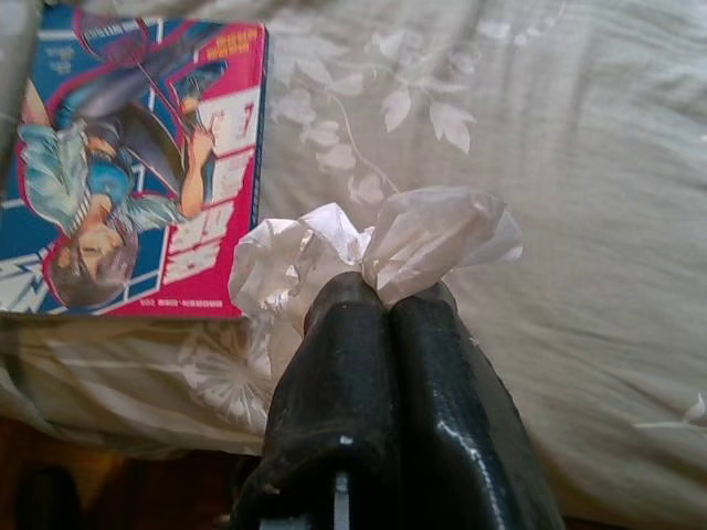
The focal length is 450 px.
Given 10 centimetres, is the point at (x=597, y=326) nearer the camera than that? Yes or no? No.
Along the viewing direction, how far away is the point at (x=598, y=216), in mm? Looks like 321 millimetres.
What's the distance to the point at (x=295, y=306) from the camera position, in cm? Roughly 11.3 centimetres.
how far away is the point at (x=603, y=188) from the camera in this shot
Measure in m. Roughly 0.328 metres.
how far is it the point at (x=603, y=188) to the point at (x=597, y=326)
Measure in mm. Around 104 millimetres.
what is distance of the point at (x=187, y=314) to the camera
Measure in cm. 26.5 centimetres.
